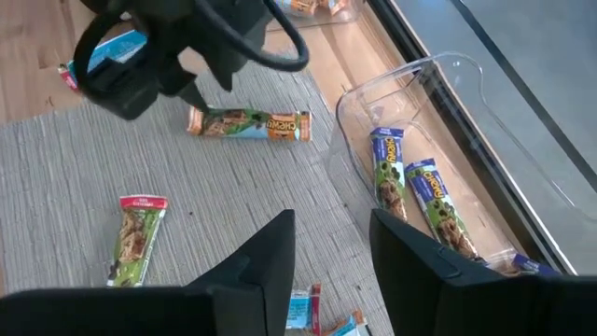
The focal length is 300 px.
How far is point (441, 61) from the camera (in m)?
0.42
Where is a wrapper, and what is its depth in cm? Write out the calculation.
Position in the image: (239, 122)
Edge pixels: (190, 120), (310, 126)
Size in pixels = √((310 − 190)² + (126 − 120)²) = 120 px
Physical size ≈ 13.7 cm
Distance = focal length × physical size ÷ size in pixels = 300 × 13.7 ÷ 120 = 34.2 cm
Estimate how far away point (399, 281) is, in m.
0.08
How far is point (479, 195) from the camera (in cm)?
36.6
